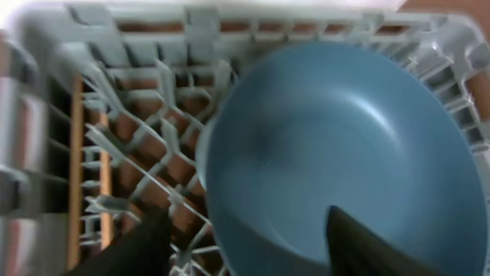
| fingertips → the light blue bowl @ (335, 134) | 6 inches |
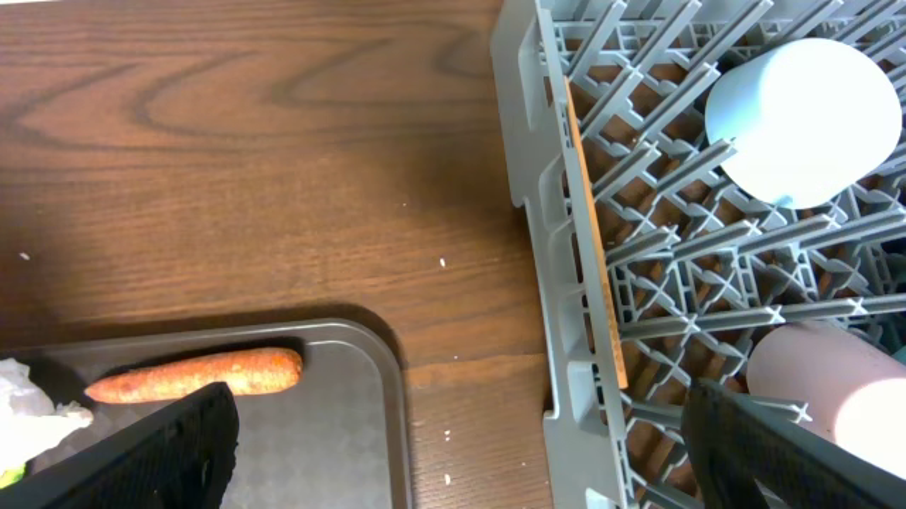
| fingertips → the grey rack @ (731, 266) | 13 inches |
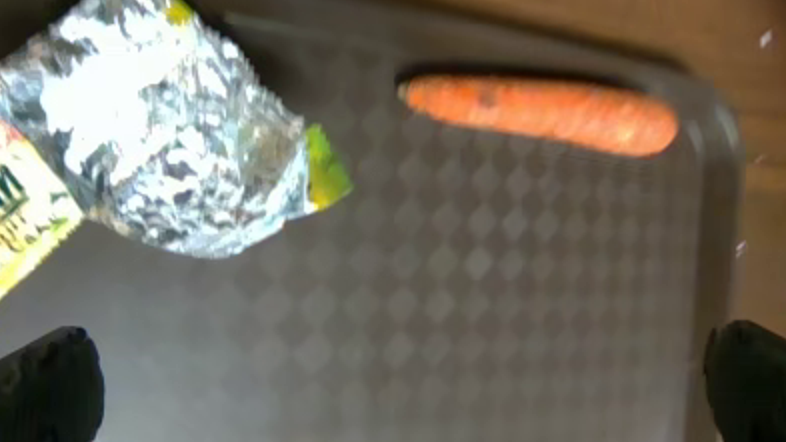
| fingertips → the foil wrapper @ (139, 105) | 5 inches |
